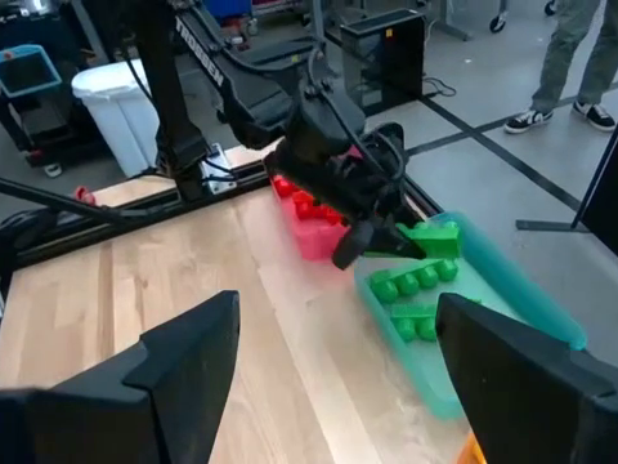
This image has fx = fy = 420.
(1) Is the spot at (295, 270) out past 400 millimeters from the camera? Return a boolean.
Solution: True
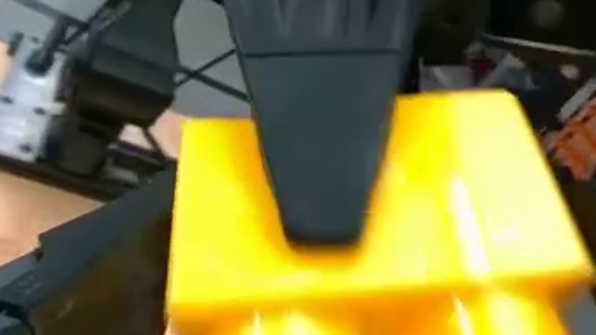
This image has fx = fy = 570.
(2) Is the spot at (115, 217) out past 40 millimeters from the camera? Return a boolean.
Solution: True
